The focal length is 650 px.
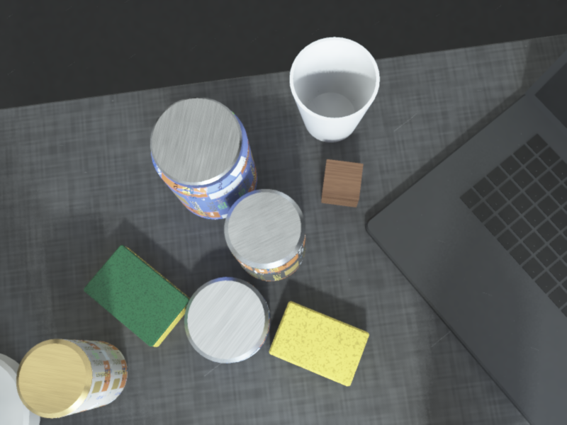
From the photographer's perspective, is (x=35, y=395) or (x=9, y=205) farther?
(x=9, y=205)

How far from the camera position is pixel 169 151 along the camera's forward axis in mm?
577

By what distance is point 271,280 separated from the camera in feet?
2.245

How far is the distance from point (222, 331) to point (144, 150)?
0.733 ft

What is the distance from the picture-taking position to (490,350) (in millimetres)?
656

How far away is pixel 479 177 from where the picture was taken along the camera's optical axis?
0.693m

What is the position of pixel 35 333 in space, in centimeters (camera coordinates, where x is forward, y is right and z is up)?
(68.7, -26.0, -12.8)

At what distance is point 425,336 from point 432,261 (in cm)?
7.8

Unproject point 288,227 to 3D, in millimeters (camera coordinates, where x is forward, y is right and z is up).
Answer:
(589, 5, -14)

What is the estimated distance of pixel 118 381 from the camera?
0.638m

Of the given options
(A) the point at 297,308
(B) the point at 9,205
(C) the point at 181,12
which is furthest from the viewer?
(C) the point at 181,12

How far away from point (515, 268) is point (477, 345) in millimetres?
89

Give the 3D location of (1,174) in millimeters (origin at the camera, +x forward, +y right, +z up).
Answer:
(725, -312, 42)

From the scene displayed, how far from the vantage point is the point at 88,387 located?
557 mm

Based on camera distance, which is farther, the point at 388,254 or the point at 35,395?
the point at 388,254

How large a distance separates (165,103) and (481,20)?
1218 millimetres

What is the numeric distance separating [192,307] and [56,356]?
142 millimetres

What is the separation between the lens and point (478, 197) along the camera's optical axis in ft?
2.257

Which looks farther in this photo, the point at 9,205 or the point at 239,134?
the point at 9,205

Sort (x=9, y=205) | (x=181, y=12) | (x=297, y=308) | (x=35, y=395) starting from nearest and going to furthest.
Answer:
(x=35, y=395) → (x=297, y=308) → (x=9, y=205) → (x=181, y=12)

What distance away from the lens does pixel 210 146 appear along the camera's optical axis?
577mm

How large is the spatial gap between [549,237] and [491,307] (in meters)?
0.096

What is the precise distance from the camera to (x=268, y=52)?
1.700 meters
